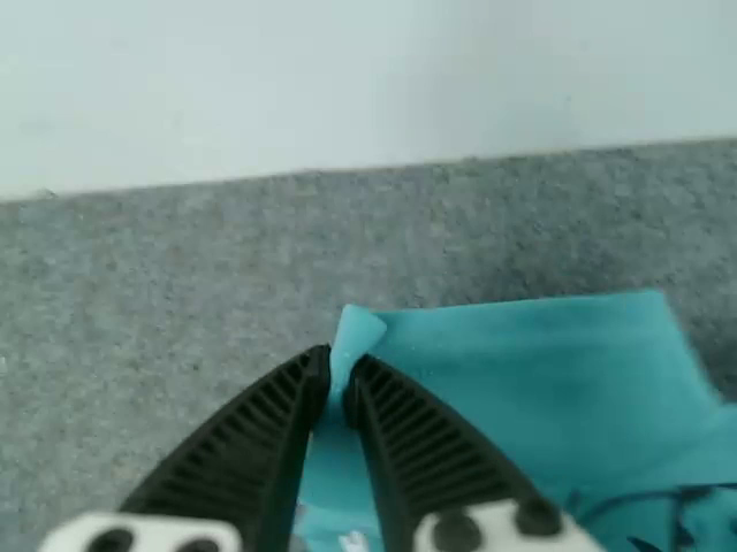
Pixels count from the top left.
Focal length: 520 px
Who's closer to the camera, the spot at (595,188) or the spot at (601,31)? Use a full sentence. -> Between the spot at (595,188) and the spot at (601,31), the lens is nearest to the spot at (601,31).
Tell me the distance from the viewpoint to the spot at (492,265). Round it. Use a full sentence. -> The spot at (492,265) lies at roughly 30 centimeters from the camera.
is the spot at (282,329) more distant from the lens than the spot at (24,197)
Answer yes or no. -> No
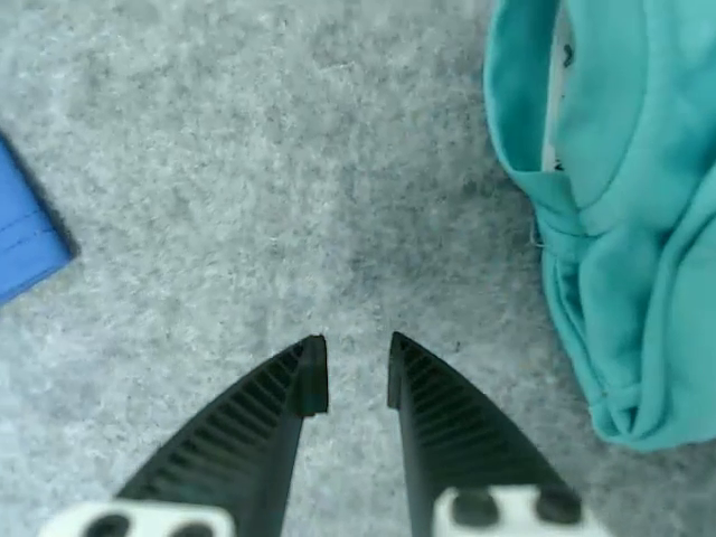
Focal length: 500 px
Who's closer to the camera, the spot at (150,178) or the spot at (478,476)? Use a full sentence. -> Between the spot at (150,178) and the spot at (478,476), the lens is nearest to the spot at (478,476).
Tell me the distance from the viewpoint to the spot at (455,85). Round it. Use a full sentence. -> The spot at (455,85) lies at roughly 14 centimeters from the camera.
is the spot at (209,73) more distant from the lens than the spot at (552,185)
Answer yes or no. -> Yes
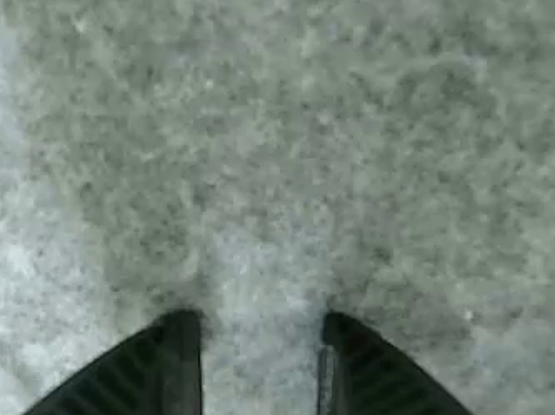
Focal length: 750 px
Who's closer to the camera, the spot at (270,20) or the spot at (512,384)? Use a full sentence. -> Between the spot at (270,20) and the spot at (512,384), the lens is nearest to the spot at (270,20).
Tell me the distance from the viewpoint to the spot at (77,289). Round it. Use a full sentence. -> The spot at (77,289) lies at roughly 11 centimeters from the camera.
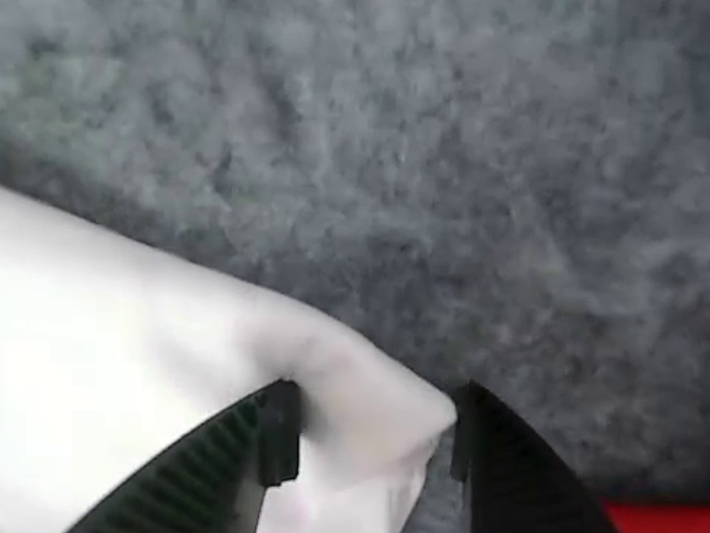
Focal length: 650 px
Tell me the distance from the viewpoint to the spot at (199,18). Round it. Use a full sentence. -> The spot at (199,18) lies at roughly 10 centimeters from the camera.
